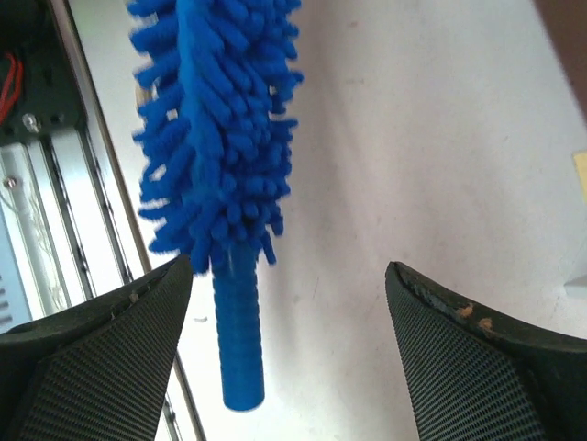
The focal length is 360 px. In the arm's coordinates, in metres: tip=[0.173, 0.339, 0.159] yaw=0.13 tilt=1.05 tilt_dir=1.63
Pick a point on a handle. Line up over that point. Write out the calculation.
Handle: pixel (235, 279)
Going straight down, the gripper lands at: (269, 276)
Offset right in the image ≈ -0.023 m
Offset up in the image ≈ -0.005 m
Image right, in the arm's axes = (cos(yaw), sin(yaw)) = (cos(0.13), sin(0.13)) = (0.992, 0.130)
Image up, in the arm's axes = (-sin(yaw), cos(yaw)) = (-0.130, 0.992)
Move = offset right · image right + offset up · image up = -0.023 · (0.992, 0.130) + (-0.005) · (-0.130, 0.992) = (-0.022, -0.008) m
Target = tip + move = (0.173, 0.339) + (-0.022, -0.008) = (0.151, 0.331) m
Length of the move = √((-0.022)² + (-0.008)²) = 0.023 m
Already lined up (within 0.02 m)? 0.023 ≥ 0.02, so no
